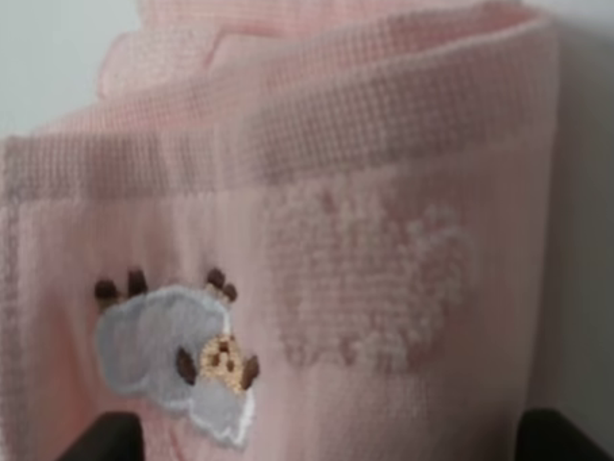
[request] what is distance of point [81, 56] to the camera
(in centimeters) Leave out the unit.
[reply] 22.9
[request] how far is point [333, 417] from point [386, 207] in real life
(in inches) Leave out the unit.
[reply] 1.2
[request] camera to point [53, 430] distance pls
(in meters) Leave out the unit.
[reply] 0.162
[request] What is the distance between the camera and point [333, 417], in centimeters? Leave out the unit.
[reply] 11.7
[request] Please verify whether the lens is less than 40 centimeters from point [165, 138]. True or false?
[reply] True.
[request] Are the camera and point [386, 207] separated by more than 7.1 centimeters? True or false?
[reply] True.
